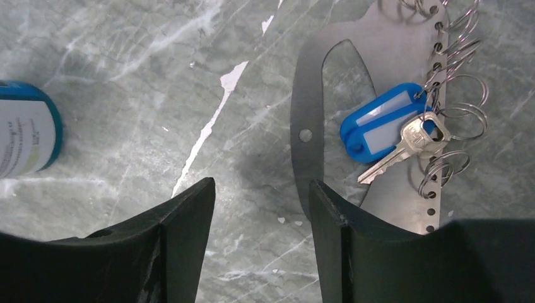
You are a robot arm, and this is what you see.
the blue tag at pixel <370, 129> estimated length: 4.9 centimetres.
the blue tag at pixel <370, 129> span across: 2.7 centimetres.
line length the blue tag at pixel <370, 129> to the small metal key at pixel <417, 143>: 2.6 centimetres.
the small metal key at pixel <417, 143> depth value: 14.6 centimetres.
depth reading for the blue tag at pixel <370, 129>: 14.6 centimetres.
